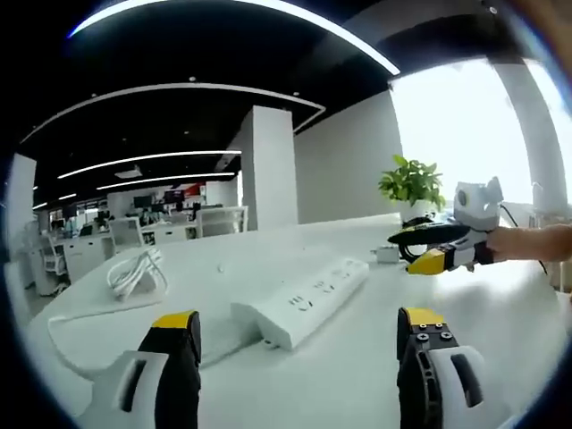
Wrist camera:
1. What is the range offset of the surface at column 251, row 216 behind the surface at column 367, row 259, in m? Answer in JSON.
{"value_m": 2.51}
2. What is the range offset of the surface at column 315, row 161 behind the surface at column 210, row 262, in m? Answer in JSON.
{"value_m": 2.93}
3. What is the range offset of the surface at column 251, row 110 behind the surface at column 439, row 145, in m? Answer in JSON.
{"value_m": 1.08}
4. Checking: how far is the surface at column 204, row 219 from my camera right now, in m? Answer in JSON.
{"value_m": 1.41}
